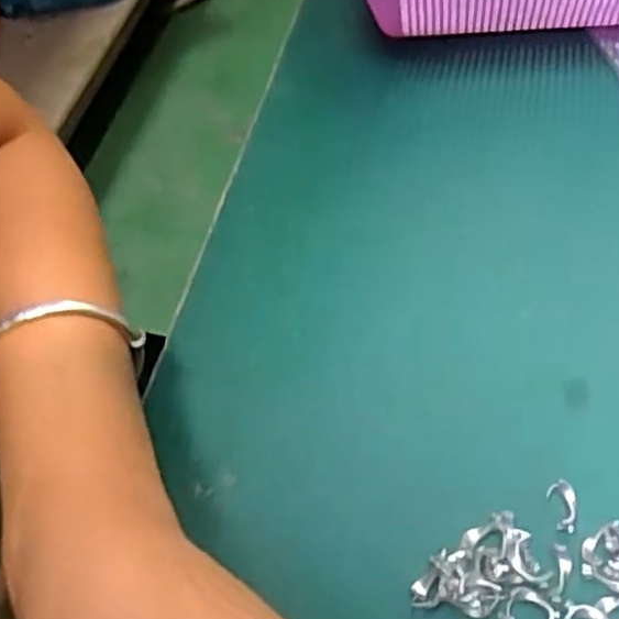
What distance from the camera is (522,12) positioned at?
389 millimetres

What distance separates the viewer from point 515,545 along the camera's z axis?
28.5 centimetres

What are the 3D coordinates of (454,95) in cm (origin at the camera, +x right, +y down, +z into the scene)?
(8.1, -11.8, 40.5)

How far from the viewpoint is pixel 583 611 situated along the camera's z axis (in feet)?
0.887

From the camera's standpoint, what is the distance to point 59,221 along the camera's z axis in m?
0.329

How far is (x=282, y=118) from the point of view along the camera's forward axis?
0.419 metres

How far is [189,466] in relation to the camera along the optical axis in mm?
326

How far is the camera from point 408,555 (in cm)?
29.4

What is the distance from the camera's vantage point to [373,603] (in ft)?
0.953

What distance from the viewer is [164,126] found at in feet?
4.565
